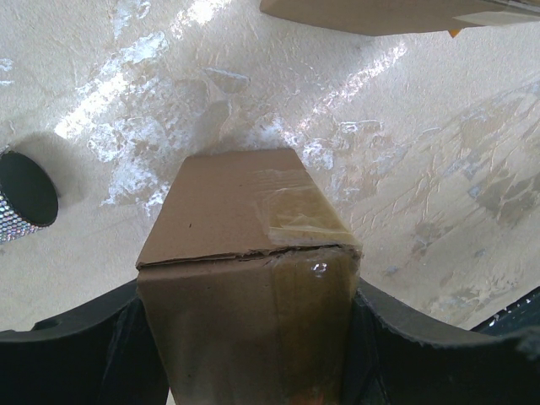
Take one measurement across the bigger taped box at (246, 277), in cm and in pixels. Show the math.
True size ~ 5.9 cm
Edge pixels: (138, 277), (356, 277)
Size in pixels = 356 - 138 = 218 px
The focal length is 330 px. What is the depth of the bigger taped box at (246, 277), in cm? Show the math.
Distance = focal length * true size / size in pixels = 330 * 5.9 / 218 = 8.9 cm
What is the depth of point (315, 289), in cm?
9.1
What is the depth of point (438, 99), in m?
0.185
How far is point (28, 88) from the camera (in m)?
0.152
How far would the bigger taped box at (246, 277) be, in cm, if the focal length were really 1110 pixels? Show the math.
Distance = focal length * true size / size in pixels = 1110 * 5.9 / 218 = 30.0 cm
